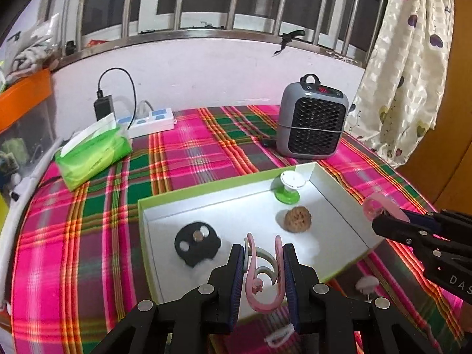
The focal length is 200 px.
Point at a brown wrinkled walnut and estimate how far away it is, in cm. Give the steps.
Position in the image: (297, 220)
Edges: (284, 219), (311, 219)
Size in pixels = 311 - 284 = 27 px
True size ≈ 3.0 cm
Distance from the camera = focal length × true size / size in pixels = 200 × 3.0 / 27 = 22.2 cm
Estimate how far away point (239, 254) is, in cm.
10.5
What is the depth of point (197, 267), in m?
0.181
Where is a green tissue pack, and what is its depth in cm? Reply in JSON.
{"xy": [104, 143], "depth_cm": 24.7}
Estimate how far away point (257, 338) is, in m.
0.142
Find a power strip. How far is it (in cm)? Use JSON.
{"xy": [159, 121], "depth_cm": 35.2}
